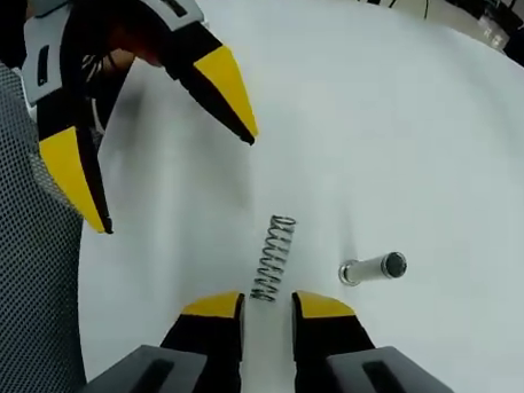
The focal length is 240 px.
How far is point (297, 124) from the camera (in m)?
0.18
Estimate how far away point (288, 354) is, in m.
0.12
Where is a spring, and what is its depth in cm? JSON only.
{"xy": [281, 229], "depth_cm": 15.2}
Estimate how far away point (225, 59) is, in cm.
10.2
